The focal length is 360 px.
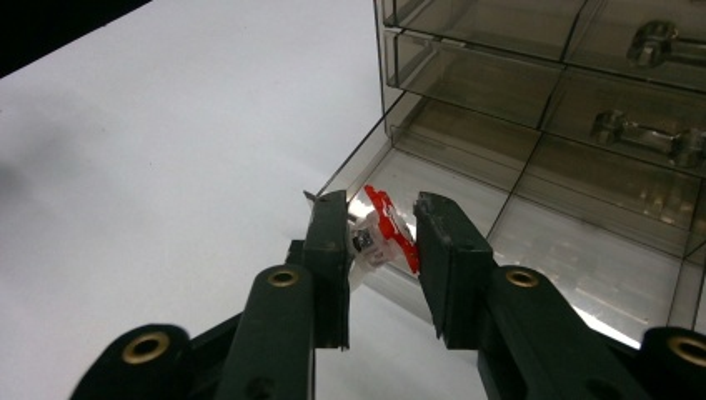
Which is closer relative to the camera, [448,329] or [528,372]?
[528,372]

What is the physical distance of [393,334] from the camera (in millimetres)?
154

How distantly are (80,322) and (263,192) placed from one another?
11.0 centimetres

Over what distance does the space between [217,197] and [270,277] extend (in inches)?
6.33

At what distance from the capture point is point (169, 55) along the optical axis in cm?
32.6

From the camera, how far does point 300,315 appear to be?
0.192 feet

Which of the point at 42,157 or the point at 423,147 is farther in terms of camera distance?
the point at 42,157

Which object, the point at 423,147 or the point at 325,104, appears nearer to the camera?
the point at 423,147

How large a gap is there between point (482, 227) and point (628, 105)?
0.08 meters

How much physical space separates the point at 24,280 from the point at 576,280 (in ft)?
0.92

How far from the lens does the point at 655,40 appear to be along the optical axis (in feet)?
0.37

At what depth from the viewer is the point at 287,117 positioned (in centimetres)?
25.1

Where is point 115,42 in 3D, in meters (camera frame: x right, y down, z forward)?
(-0.235, -0.158, 0.357)

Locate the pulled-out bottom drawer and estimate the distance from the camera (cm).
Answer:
[581, 257], 16.0 cm

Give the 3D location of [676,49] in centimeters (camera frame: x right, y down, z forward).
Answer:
(10.0, -4.7, 11.1)

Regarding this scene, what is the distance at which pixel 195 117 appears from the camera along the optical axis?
265 millimetres

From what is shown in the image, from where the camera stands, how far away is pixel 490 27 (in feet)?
0.46

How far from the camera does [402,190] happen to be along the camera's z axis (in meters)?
0.20
